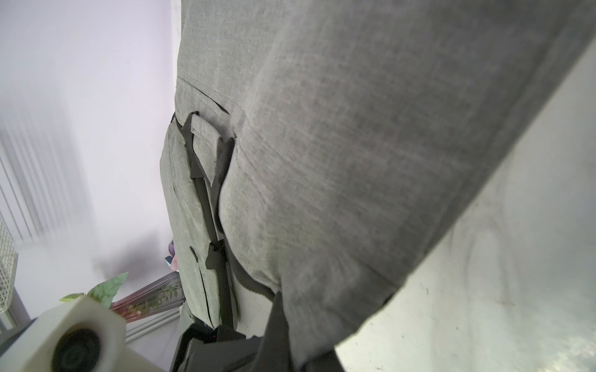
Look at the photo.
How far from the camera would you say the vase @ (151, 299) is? 24.9 in
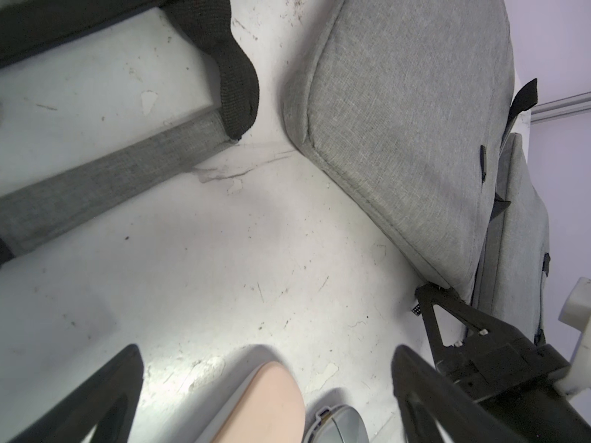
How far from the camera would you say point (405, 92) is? 7.3 in
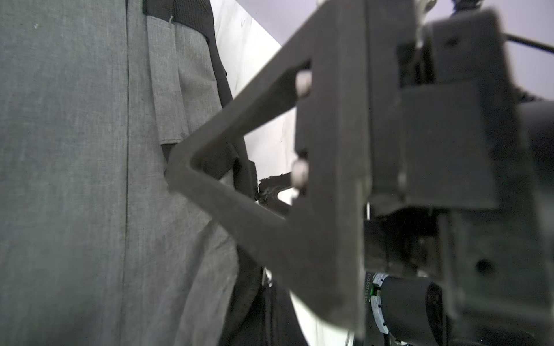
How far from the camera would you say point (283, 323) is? 2.5 in
